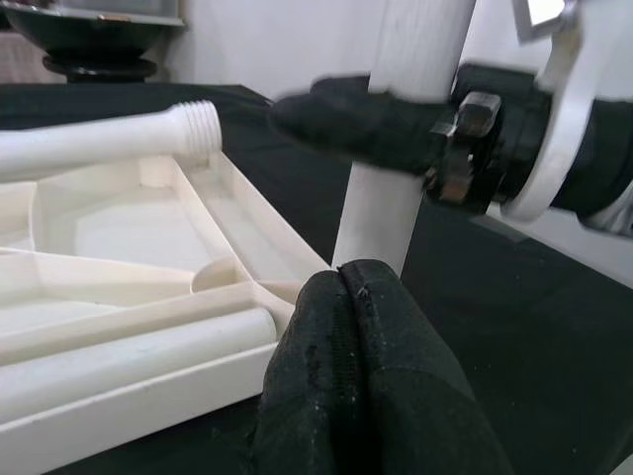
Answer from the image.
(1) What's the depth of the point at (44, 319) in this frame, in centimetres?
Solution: Around 23.3 centimetres
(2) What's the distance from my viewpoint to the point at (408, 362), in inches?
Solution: Around 2.4 inches
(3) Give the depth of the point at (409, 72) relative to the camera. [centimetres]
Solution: Around 16.3 centimetres
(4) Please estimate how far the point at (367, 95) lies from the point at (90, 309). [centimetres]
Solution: Around 20.3 centimetres
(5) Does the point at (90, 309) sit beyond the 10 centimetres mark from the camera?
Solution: Yes
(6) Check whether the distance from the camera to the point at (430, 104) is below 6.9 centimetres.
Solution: No
